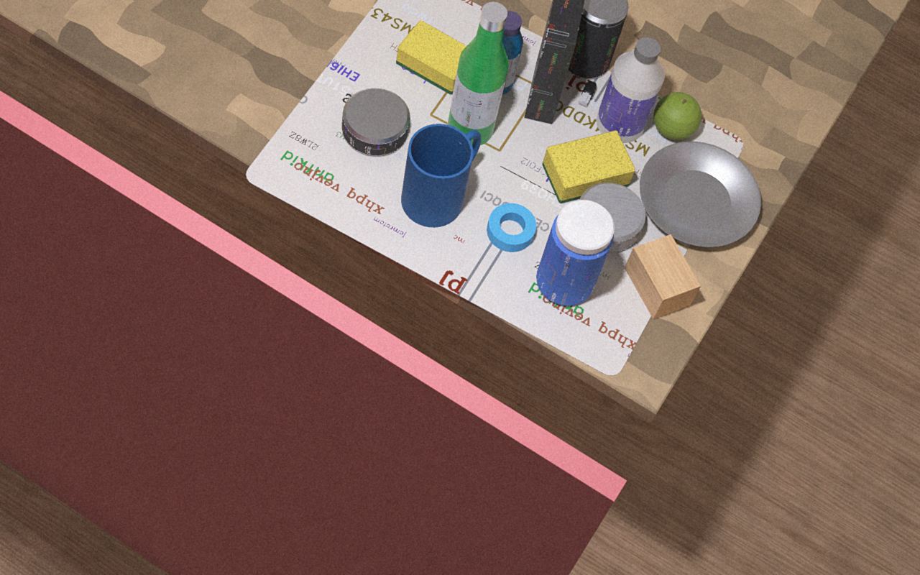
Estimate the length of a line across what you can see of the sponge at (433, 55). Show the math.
Actual size: about 6.5 cm
Edges: (421, 77), (445, 34)
Apparent size = sqrt((445 - 421)^2 + (77 - 34)^2) = 49 px
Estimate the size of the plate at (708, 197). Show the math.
Actual size: about 15.5 cm
Edges: (643, 169), (757, 218)
Apparent size = sqrt((757 - 643)^2 + (218 - 169)^2) = 124 px
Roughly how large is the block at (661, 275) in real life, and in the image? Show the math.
Actual size: about 8.9 cm
Edges: (644, 244), (680, 308)
Apparent size = sqrt((680 - 644)^2 + (308 - 244)^2) = 73 px
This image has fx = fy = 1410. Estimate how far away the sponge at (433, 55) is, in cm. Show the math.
Distance = focal length * actual size / apparent size = 1410 * 6.5 / 49 = 187.0 cm
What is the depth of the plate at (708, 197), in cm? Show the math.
Distance = focal length * actual size / apparent size = 1410 * 15.5 / 124 = 176.2 cm
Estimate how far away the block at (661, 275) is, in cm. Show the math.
Distance = focal length * actual size / apparent size = 1410 * 8.9 / 73 = 171.9 cm
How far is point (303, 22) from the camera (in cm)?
186.7
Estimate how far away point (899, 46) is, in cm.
278.1
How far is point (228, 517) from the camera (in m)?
1.69
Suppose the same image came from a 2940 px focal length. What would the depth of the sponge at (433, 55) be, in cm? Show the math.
Distance = focal length * actual size / apparent size = 2940 * 6.5 / 49 = 390.0 cm
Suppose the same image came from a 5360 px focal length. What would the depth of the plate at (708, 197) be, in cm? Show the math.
Distance = focal length * actual size / apparent size = 5360 * 15.5 / 124 = 670.0 cm
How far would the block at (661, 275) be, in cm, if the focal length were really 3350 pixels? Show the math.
Distance = focal length * actual size / apparent size = 3350 * 8.9 / 73 = 408.4 cm
